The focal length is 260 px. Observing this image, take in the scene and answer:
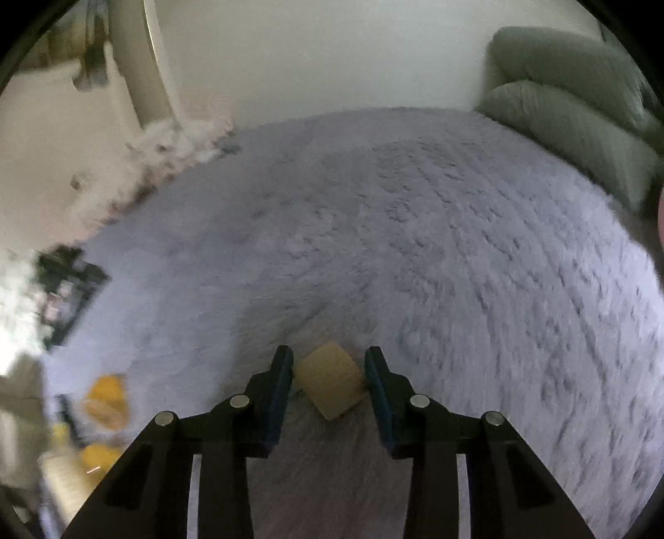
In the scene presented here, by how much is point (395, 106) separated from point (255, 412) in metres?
0.92

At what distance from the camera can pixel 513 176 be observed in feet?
0.78

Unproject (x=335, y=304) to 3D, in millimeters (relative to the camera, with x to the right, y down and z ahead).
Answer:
(4, 10, 155)

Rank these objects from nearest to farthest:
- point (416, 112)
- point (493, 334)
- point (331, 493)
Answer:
1. point (331, 493)
2. point (493, 334)
3. point (416, 112)

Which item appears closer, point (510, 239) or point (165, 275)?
point (510, 239)

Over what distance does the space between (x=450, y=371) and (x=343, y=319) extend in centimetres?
6.6

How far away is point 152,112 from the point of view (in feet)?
2.18

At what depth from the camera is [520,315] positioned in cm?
12.2

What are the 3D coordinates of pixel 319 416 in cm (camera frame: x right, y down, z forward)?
(-0.4, 6.1, 11.0)

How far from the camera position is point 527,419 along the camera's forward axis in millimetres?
83

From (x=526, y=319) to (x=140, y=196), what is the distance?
0.70 meters

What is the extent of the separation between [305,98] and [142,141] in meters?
0.55

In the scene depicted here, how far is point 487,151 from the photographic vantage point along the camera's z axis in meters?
0.30

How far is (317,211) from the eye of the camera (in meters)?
0.23

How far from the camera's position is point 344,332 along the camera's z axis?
0.14 meters

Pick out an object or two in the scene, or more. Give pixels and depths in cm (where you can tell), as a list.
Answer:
- small tan block (329, 386): 10.4 cm
- bag (100, 418)

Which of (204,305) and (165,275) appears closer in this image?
(204,305)

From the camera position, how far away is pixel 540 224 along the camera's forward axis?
0.17 metres
